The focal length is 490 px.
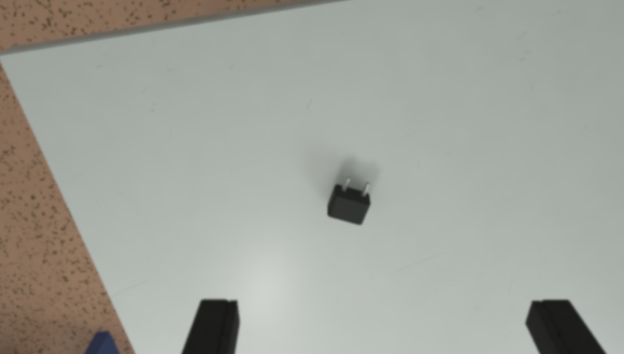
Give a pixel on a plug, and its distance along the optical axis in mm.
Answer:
(349, 203), 451 mm

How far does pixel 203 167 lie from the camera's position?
46.2 centimetres

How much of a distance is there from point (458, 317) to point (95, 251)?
0.41 metres

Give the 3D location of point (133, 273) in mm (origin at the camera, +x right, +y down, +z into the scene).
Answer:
(-197, 107, 531)

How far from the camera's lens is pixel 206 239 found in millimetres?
504

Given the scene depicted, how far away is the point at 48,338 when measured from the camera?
1.63 m

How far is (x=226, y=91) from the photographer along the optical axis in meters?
0.42

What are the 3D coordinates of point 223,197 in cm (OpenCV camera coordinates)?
(-8.9, 2.0, 47.8)

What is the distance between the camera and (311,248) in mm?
505

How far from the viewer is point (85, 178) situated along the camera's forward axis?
18.60 inches

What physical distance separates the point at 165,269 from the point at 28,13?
35.17 inches

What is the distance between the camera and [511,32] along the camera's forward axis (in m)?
0.39

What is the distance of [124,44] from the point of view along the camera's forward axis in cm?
40.6
